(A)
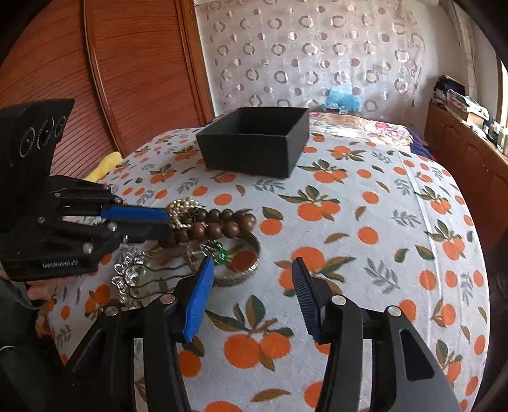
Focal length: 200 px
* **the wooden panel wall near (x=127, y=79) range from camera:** 0.671 meters
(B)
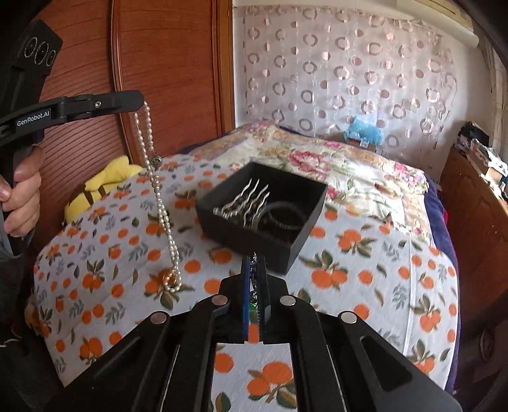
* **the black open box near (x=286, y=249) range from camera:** 0.182 meters
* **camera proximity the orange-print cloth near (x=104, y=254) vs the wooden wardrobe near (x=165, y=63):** the orange-print cloth
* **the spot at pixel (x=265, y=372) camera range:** 0.136 meters
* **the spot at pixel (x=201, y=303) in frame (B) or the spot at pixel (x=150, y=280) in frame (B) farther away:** the spot at pixel (x=150, y=280) in frame (B)
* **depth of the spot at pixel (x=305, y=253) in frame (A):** 0.159 meters
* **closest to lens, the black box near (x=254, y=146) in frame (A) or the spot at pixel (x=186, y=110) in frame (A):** the black box near (x=254, y=146) in frame (A)
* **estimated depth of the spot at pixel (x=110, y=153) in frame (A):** 0.761 meters
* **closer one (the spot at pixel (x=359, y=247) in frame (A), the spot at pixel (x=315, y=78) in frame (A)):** the spot at pixel (x=359, y=247) in frame (A)
